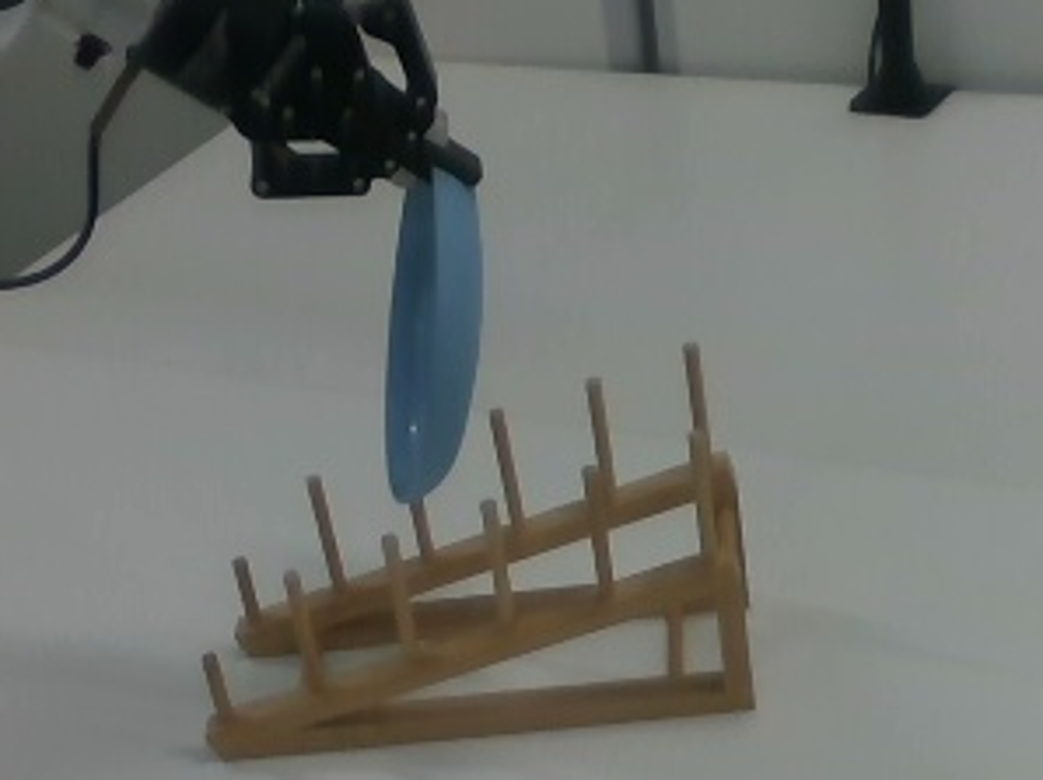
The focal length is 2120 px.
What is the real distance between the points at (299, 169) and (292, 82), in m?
0.049
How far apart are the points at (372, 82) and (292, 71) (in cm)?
4.5
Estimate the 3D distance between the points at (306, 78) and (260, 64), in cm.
3.7
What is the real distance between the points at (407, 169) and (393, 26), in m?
0.081
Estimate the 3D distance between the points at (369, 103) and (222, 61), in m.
0.078
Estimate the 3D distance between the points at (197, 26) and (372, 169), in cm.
12.5
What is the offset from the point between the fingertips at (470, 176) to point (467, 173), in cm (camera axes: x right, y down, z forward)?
-0.1, 0.1, -1.4
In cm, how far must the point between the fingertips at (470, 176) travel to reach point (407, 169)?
3.4
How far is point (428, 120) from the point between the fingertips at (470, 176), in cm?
4.0
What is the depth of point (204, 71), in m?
0.992
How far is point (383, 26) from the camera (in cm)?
101.1
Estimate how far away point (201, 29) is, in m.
0.978
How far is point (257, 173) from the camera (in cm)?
105.6
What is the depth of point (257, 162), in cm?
106.0
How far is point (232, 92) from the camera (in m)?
1.000
